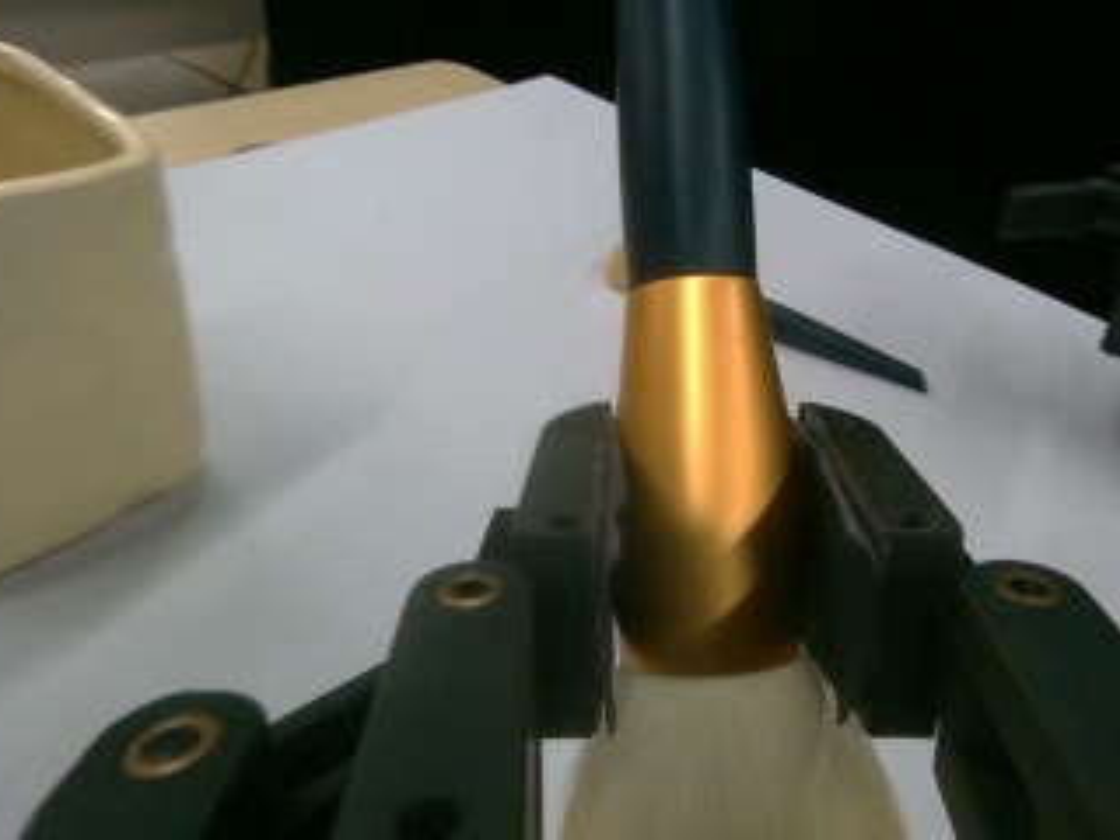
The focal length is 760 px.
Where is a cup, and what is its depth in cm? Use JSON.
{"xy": [19, 295], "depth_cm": 16.2}
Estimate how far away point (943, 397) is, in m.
0.388
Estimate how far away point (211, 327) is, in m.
0.296
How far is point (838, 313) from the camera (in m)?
0.430
